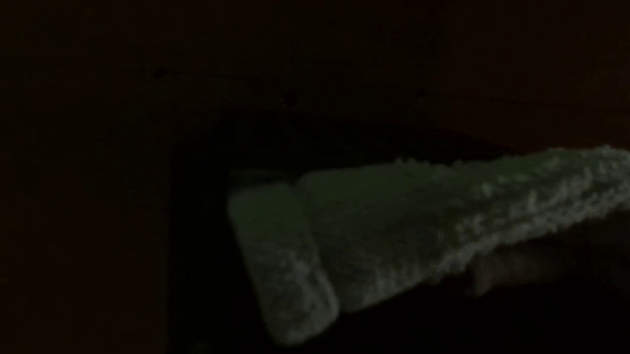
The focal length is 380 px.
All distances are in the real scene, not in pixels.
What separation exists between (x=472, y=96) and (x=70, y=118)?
227mm

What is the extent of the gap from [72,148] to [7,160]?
3.4cm

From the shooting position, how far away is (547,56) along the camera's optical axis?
22.8 cm

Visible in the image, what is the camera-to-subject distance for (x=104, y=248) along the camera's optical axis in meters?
0.226

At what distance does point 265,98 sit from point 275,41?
3.1 cm

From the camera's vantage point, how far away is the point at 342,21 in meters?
0.209

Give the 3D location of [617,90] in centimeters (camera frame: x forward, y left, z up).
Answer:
(24.0, -19.2, 5.5)

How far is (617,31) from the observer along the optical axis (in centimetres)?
22.9

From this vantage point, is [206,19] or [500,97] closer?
[206,19]

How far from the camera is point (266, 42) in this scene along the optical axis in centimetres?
20.7

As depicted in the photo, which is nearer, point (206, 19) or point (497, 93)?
point (206, 19)

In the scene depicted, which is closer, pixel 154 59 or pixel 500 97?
pixel 154 59

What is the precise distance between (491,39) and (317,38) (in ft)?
0.336

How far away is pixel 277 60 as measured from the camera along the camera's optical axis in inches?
8.28

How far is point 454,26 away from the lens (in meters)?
0.217

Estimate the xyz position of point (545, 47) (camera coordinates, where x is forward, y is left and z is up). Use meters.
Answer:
(0.227, -0.138, 0.077)

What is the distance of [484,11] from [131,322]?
0.926 feet

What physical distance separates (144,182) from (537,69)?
24.2cm

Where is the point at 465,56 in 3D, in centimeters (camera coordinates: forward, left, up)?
(22.3, -8.8, 7.0)

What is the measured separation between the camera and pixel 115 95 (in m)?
0.205

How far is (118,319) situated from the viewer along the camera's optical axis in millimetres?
239
